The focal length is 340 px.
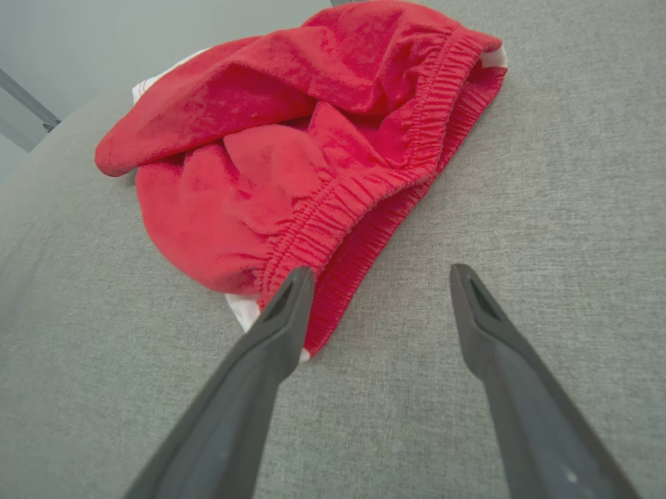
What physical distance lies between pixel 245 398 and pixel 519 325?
0.103 meters

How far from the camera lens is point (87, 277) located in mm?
258

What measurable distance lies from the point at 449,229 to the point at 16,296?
1.123ft

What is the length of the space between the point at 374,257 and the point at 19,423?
25.6cm

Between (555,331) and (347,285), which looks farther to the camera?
(347,285)

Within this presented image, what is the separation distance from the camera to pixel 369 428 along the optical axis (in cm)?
13.3

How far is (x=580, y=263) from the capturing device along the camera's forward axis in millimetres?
122

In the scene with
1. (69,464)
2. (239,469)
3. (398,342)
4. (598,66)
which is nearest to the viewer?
(239,469)

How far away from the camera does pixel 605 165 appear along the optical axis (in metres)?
0.135

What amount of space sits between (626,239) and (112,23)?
102.8 cm

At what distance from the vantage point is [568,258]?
0.125 meters

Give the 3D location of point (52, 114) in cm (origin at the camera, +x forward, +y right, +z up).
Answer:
(110.1, -85.7, 41.6)

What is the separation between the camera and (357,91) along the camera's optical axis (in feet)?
0.583

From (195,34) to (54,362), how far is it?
0.763m

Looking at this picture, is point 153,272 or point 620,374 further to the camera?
point 153,272

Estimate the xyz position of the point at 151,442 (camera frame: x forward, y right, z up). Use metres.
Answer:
(0.177, -0.089, -0.096)

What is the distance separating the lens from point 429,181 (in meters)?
0.158

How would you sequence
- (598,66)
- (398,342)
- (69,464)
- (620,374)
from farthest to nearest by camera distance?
(69,464)
(598,66)
(398,342)
(620,374)

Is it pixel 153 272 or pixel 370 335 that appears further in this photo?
pixel 153 272

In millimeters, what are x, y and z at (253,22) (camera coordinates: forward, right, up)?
(704, -160, 463)

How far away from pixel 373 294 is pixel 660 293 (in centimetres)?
10.7

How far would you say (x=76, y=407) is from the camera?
21.0 cm

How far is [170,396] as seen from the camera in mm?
182
